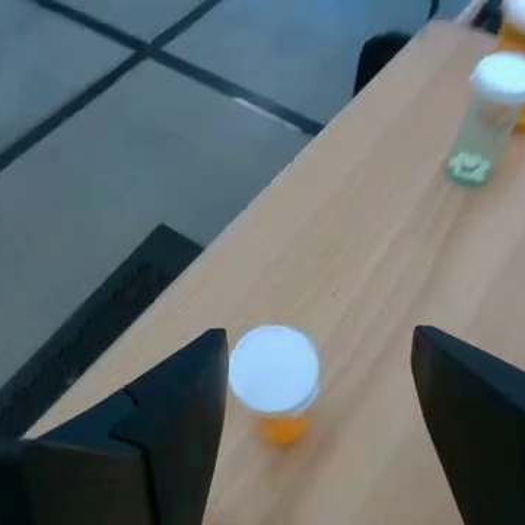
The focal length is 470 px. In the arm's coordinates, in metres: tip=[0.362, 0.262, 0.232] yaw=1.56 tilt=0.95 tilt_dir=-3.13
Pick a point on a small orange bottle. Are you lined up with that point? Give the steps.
Small orange bottle: at (276, 382)
Where the gripper would land if lowered vertically: (315, 392)
Offset right in the picture ≈ -0.012 m
Offset up in the picture ≈ 0.003 m
Picture right, in the arm's axes = (cos(yaw), sin(yaw)) = (cos(1.56), sin(1.56)) = (0.011, 1.000)
Picture up, in the arm's axes = (-sin(yaw), cos(yaw)) = (-1.000, 0.011)
Move = offset right × picture right + offset up × picture up = -0.012 × (0.011, 1.000) + 0.003 × (-1.000, 0.011) = (-0.003, -0.012) m
New position = tip + move = (0.362, 0.262) + (-0.003, -0.012) = (0.359, 0.250) m
Length of the move = √((-0.003)² + (-0.012)²) = 0.012 m
Lined up (within 0.02 m)? 0.012 < 0.02, so yes
